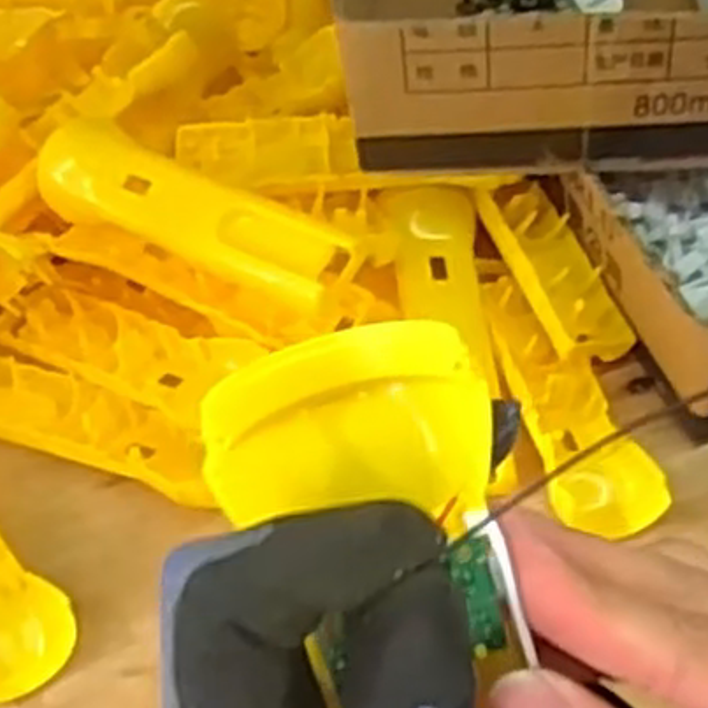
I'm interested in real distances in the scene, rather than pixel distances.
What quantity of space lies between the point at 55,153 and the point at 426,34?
0.20 metres

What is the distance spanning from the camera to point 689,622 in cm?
21.7

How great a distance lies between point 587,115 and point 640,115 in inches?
0.91

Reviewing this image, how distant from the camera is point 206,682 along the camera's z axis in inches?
8.05

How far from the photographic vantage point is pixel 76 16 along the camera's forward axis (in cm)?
70.5

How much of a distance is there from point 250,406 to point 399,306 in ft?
1.15

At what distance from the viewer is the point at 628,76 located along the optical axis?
0.50m

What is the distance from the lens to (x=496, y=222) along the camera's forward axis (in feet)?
1.92

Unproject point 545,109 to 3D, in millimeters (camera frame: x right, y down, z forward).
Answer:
(83, -105, 519)

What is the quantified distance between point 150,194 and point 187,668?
38.5 cm

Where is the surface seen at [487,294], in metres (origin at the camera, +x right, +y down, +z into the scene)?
(0.065, -0.029, 0.582)

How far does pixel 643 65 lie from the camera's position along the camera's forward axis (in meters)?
0.50

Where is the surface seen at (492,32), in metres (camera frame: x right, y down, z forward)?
(0.056, -0.130, 0.488)

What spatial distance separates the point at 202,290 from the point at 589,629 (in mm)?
371

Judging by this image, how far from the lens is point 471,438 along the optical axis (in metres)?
0.23

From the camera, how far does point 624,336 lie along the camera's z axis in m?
0.56

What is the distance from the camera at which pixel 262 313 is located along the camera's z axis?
547mm
